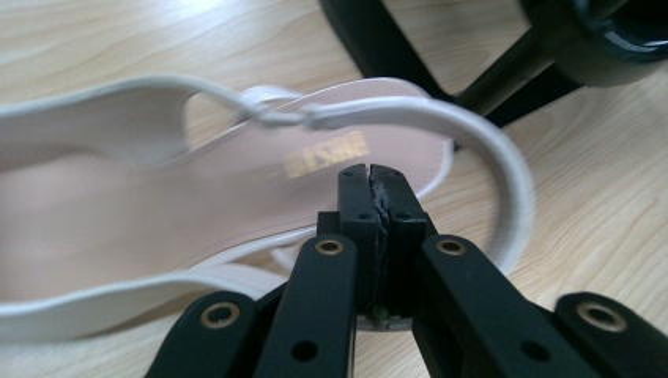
Query: Is the surface at (441, 246) more remote from the camera than the surface at (487, 221)?
A: No B: Yes
Result: A: No
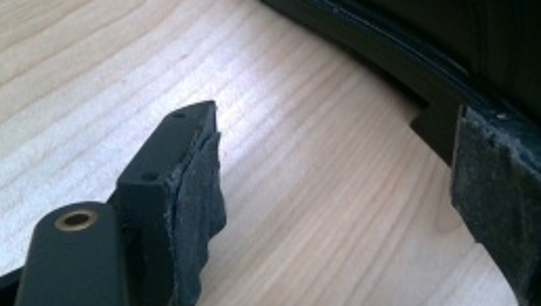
Query: Is the surface at (344, 206) more remote from the camera than the surface at (527, 175)?
A: No B: Yes
Result: B: Yes
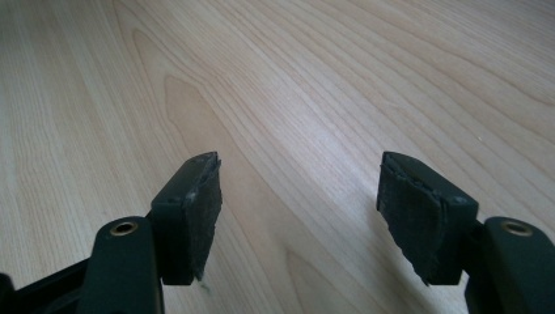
Query: Is the surface at (249, 85) more remote from the camera than the surface at (104, 22)?
A: No B: Yes
Result: A: No
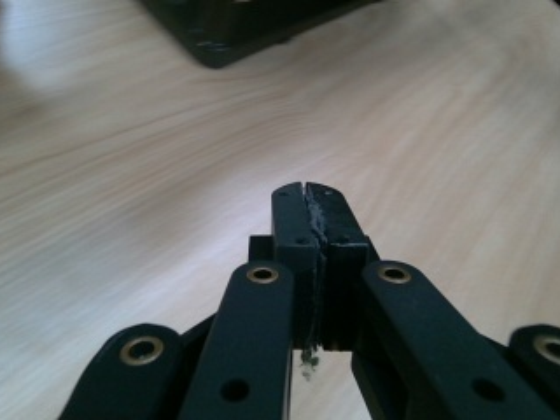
Query: Is the surface at (42, 396) more remote from the camera than the surface at (165, 114)?
A: Yes B: No
Result: B: No
